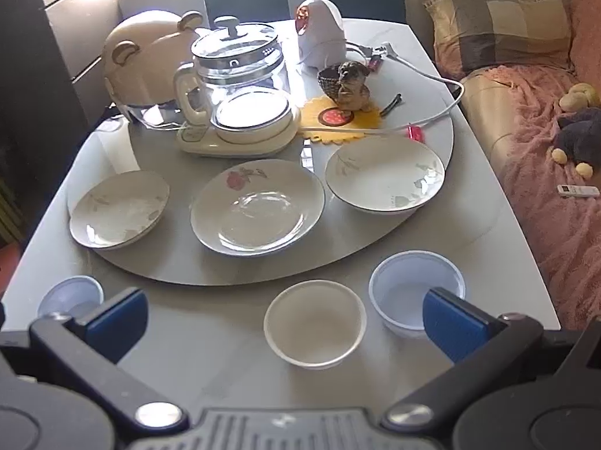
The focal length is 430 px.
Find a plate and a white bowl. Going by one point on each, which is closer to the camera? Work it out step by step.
Plate: at (255, 208), depth ≈ 66.3 cm
White bowl: at (315, 323), depth ≈ 52.0 cm
Comparison: 52.0 < 66.3
Answer: white bowl
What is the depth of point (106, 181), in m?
0.73
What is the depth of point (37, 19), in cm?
139.2
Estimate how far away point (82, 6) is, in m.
1.59
